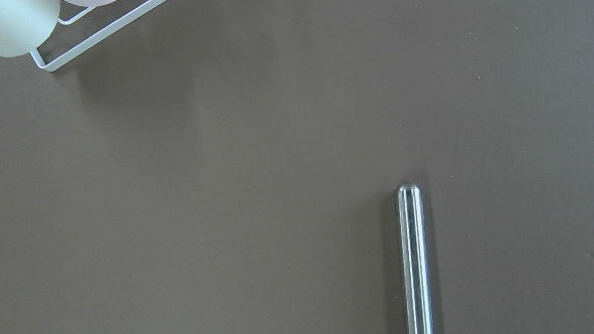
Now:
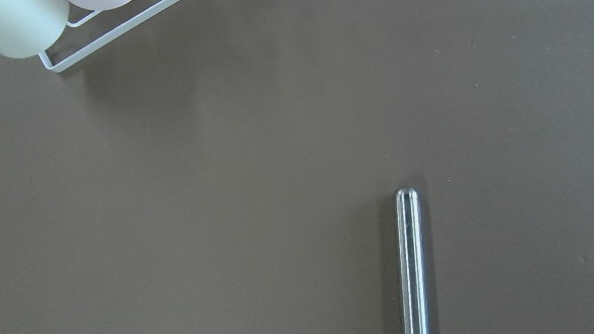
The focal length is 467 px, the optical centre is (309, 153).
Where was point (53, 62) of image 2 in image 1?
[46, 61]
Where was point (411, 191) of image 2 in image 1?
[413, 188]
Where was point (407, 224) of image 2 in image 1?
[410, 221]
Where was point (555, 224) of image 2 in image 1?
[560, 219]
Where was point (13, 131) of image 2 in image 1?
[6, 132]
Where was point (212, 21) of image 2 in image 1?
[207, 17]
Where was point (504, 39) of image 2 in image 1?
[506, 31]
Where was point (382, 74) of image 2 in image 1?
[382, 69]
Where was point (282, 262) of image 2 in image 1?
[283, 261]
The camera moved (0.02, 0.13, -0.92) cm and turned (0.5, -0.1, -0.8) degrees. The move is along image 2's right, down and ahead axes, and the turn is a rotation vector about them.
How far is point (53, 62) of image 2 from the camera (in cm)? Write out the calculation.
Same point in image 1: (46, 61)
Lens distortion: small
Without the rotation = (46, 61) rotated by (-0.5, 0.1, 0.8) degrees = (49, 62)
Parallax in x = 49 - 53 = -4 px, too small to triangulate
Depth ~ 47.1 cm
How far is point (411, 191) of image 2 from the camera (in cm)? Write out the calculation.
Same point in image 1: (413, 188)
Lens distortion: small
Without the rotation = (413, 188) rotated by (-0.5, 0.1, 0.8) degrees = (413, 194)
Parallax in y = 194 - 191 = 3 px, too small to triangulate
Depth ~ 42.8 cm
